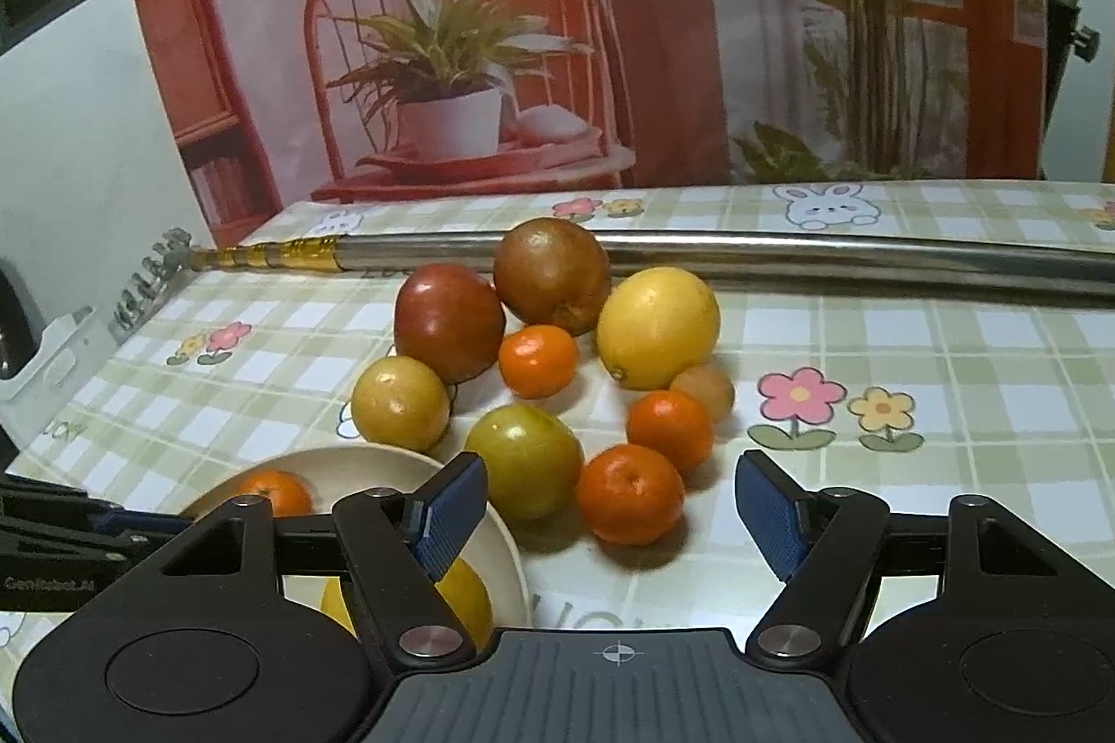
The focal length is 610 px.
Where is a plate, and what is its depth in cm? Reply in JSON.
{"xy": [334, 472], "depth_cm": 24.9}
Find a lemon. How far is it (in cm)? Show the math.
Position in the image: (660, 325)
Endpoints: (602, 361), (711, 291)
Apparent size = sqrt((711 - 602)**2 + (361 - 291)**2) = 130 px
Physical size ~ 5.9 cm
Distance = focal length * physical size / apparent size = 610 * 5.9 / 130 = 27.7 cm
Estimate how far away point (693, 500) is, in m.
0.235
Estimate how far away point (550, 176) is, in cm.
73.2
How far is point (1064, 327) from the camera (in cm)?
26.7
